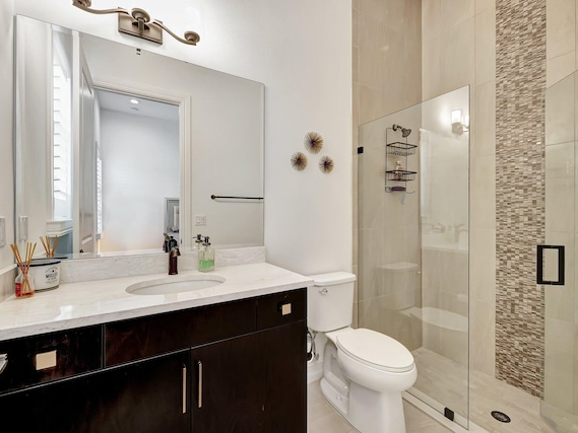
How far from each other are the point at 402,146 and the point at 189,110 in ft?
4.98

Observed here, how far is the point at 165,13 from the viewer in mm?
1522

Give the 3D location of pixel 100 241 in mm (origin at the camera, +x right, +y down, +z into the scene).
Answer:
(-923, 124, 1400)

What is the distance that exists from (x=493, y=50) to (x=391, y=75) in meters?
0.74

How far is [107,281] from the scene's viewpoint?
134 cm

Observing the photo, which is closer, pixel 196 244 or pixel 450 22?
pixel 196 244

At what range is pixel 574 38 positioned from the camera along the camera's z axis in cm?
169

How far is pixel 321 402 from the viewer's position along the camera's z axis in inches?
72.4

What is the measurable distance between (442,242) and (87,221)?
6.93 feet

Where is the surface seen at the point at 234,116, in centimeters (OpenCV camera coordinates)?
(-34, -62, 174)

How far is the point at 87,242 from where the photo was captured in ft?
4.49

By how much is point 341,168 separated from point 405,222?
651 millimetres

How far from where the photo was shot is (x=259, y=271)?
1574 mm

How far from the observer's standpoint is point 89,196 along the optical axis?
4.57ft

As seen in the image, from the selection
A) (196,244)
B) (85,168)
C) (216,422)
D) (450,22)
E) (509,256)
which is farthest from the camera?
(450,22)

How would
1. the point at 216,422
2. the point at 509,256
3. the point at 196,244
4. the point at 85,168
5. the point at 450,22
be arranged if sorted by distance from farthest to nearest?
the point at 450,22 → the point at 509,256 → the point at 196,244 → the point at 85,168 → the point at 216,422

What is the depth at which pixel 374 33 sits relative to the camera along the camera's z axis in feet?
7.62

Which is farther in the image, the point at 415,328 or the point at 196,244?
the point at 415,328

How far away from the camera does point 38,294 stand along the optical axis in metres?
1.12

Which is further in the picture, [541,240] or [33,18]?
[541,240]

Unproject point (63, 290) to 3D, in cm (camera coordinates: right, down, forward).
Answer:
(-93, 31, 118)

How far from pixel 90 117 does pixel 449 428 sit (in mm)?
2524

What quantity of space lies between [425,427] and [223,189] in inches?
71.8
